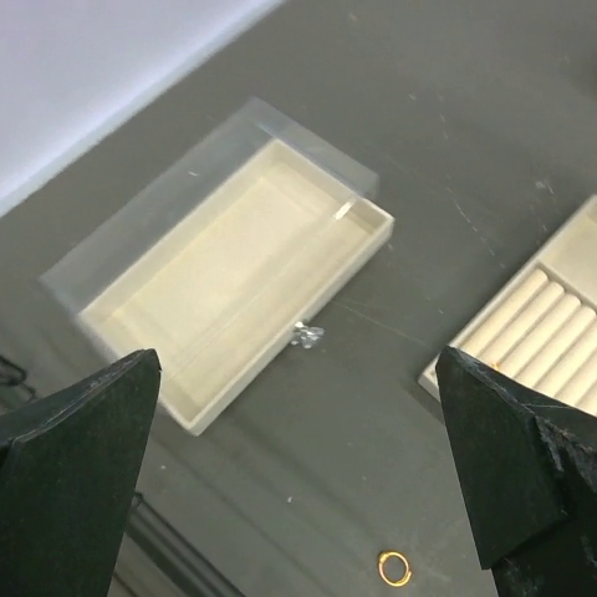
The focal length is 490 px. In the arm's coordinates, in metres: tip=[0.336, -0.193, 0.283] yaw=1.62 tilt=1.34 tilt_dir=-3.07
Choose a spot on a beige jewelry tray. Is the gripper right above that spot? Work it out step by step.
Beige jewelry tray: pixel (586, 326)
Going straight down, the gripper lands at: (336, 472)
Offset right in the image: about 0.209 m
Offset up in the image: about 0.108 m
Image right, in the arm's axes = (cos(yaw), sin(yaw)) = (cos(1.62), sin(1.62)) = (-0.049, 0.999)
Image up, in the arm's axes = (-sin(yaw), cos(yaw)) = (-0.999, -0.049)
Move = offset right * image right + offset up * image up = 0.209 * (-0.049, 0.999) + 0.108 * (-0.999, -0.049) = (-0.118, 0.203) m
New position = tip + move = (0.336, -0.193) + (-0.118, 0.203) = (0.218, 0.010) m
Distance to move = sqrt((-0.118)^2 + 0.203^2) = 0.235 m
Lined up (within 0.02 m)? 0.235 >= 0.02, so no
